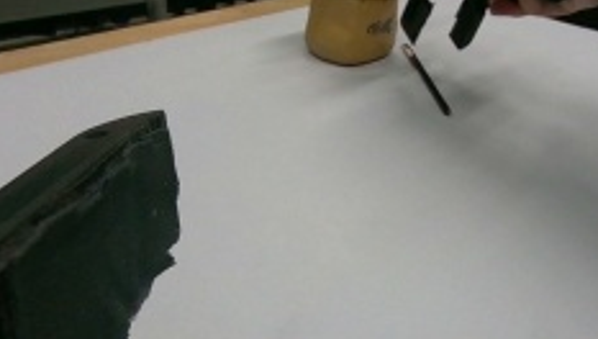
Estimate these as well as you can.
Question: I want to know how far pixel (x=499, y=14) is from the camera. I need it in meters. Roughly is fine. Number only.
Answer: 0.38

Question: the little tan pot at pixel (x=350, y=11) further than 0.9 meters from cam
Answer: No

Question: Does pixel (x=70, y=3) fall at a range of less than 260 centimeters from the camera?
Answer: Yes

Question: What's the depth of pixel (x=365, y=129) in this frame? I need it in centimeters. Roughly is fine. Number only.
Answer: 38

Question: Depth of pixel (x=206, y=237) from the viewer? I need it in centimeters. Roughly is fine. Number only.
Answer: 29

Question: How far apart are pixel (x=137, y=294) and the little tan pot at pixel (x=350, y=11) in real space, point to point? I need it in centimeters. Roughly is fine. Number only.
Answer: 40

